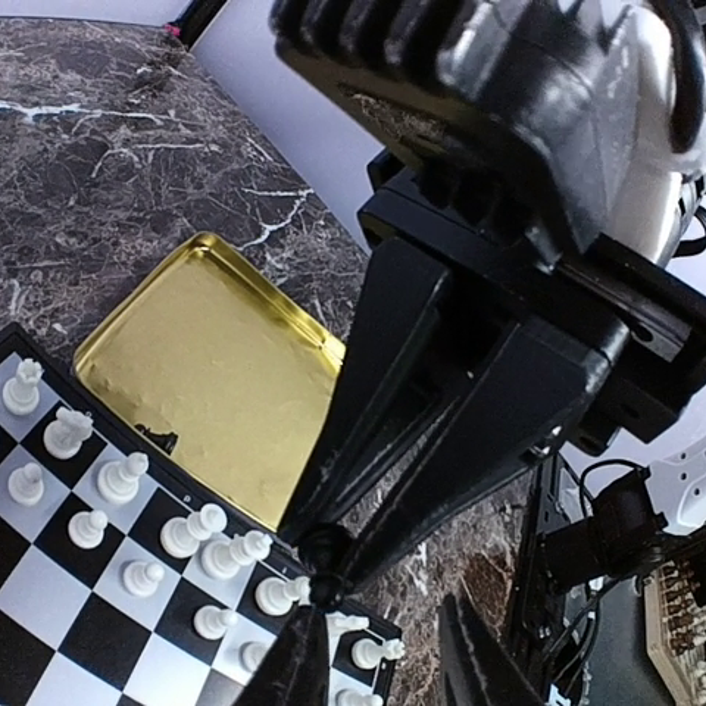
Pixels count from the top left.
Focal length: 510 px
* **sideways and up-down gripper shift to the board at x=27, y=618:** 136 millimetres to the left / 64 millimetres down.
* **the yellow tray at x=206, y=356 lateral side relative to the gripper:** Left.
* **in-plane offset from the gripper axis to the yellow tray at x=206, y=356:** 108 millimetres to the left / 38 millimetres down.
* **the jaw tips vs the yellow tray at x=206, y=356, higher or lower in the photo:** Lower.
